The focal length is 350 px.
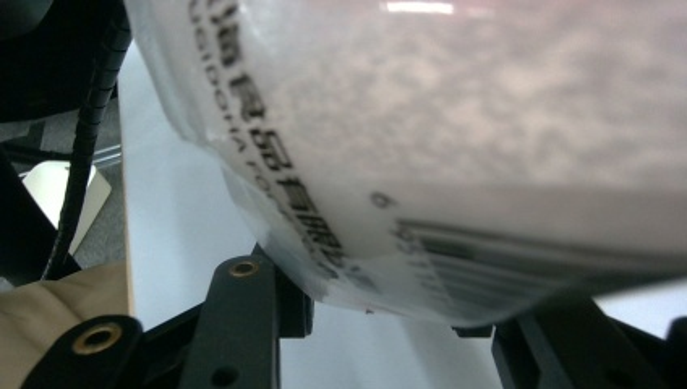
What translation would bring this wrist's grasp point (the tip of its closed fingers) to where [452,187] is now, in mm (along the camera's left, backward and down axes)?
(-5, 68, -7)

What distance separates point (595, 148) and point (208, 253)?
16.7cm

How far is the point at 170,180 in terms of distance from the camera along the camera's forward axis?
0.199 metres

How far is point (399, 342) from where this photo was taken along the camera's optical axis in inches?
5.66

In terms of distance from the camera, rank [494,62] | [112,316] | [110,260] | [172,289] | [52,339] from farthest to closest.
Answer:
[110,260] > [52,339] > [172,289] > [112,316] > [494,62]

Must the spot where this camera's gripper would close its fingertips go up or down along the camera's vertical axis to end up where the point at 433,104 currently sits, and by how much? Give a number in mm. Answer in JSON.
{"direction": "up", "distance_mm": 17}

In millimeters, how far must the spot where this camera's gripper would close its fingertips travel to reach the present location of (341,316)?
61

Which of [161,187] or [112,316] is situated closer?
[112,316]

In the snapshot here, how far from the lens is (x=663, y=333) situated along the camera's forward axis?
5.37 inches

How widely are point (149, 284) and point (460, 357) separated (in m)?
0.141

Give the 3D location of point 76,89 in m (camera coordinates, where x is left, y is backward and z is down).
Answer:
(0.804, -1.056, -0.315)

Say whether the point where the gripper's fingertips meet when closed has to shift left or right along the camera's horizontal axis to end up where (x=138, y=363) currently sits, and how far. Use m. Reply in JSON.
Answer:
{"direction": "left", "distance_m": 0.043}

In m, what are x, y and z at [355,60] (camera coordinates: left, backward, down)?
(-0.002, -0.045, -0.017)

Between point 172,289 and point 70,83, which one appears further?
point 70,83

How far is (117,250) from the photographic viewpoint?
94.7 centimetres

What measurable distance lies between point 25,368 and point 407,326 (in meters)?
0.180

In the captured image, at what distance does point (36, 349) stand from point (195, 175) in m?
0.116

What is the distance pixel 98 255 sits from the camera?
94.1 cm

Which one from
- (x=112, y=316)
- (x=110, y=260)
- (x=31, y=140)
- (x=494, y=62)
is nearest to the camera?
(x=494, y=62)

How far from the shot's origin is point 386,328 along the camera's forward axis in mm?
147

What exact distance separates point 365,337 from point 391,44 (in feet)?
0.421

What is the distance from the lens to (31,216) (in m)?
0.305

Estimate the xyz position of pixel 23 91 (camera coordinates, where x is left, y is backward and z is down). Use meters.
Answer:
(0.938, -1.028, -0.301)

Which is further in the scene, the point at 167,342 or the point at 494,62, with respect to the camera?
the point at 167,342

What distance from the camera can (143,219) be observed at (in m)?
0.185

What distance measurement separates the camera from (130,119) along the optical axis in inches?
9.12

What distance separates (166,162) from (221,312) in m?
0.171
